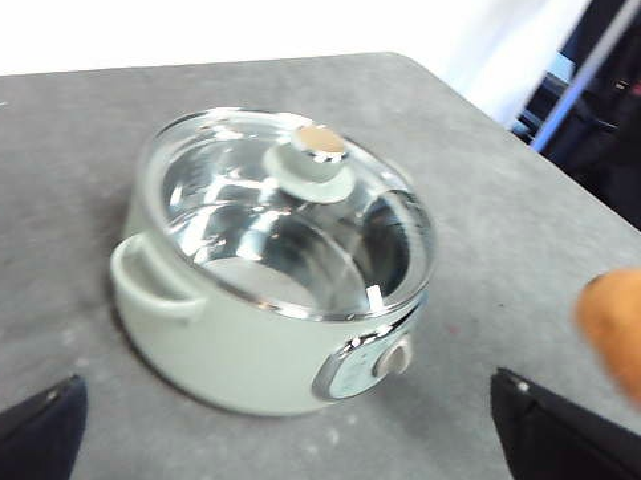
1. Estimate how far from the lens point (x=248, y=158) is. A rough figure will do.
Around 21 inches.
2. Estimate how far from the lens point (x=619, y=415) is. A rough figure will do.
Around 24 inches.
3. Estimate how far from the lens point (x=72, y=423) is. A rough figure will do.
Around 5 inches.
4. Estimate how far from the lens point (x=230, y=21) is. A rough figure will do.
Around 34 inches.
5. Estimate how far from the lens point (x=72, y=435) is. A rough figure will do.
Around 5 inches.
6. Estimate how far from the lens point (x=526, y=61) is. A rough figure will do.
Around 60 inches.
